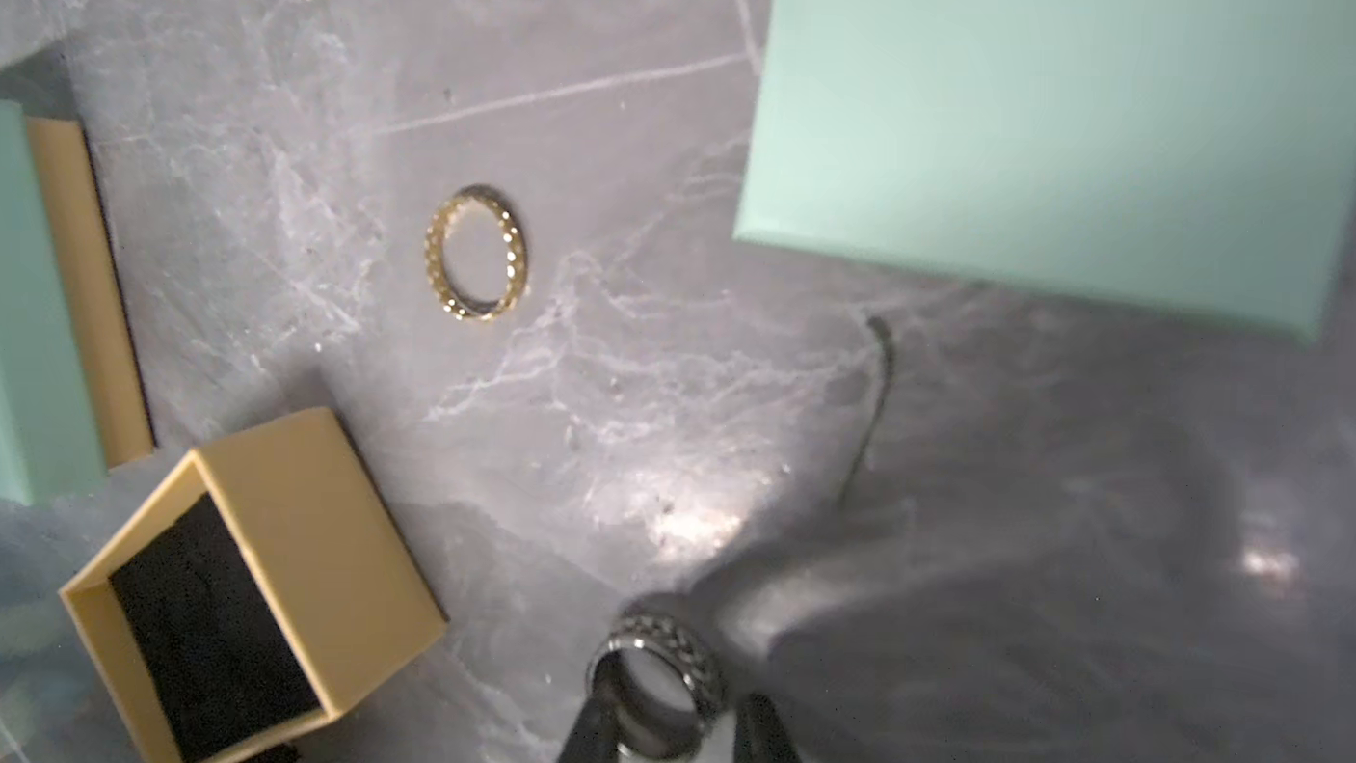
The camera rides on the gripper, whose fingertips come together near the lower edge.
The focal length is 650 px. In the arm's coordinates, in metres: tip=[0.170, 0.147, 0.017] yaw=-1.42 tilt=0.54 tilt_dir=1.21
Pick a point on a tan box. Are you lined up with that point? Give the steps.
Tan box: pixel (323, 520)
Where the gripper would land: (684, 698)
Error right in the picture ≈ -0.068 m
Error up in the picture ≈ 0.018 m
Picture right, in the arm's axes = (cos(yaw), sin(yaw)) = (cos(-1.42), sin(-1.42)) = (0.150, -0.989)
Picture up, in the arm's axes = (-sin(yaw), cos(yaw)) = (0.989, 0.150)
Move = error right × picture right + error up × picture up = -0.068 × (0.150, -0.989) + 0.018 × (0.989, 0.150) = (0.008, 0.070) m
Target = tip + move = (0.170, 0.147) + (0.008, 0.070) = (0.178, 0.217) m
Length of the move = √(0.008² + 0.070²) = 0.070 m
Lined up (within 0.02 m)? 0.070 ≥ 0.02, so no
